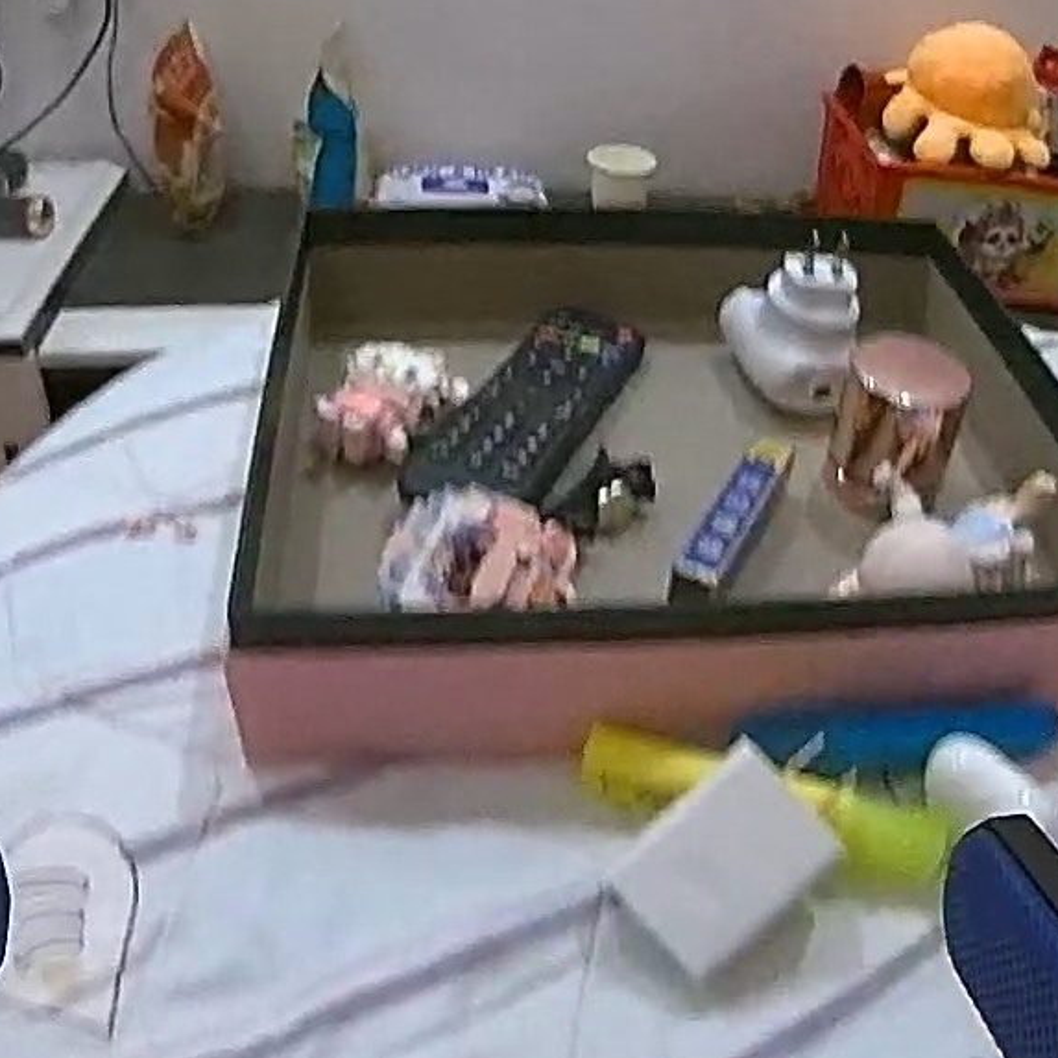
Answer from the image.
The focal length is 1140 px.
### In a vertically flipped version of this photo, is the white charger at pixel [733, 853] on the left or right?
right

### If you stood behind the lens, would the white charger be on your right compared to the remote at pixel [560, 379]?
yes

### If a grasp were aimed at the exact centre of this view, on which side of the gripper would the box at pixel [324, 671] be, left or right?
left

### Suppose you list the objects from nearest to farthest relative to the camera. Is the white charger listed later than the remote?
no

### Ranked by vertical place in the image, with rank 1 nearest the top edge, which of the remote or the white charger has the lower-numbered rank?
the remote

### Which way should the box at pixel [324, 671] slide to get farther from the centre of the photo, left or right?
left

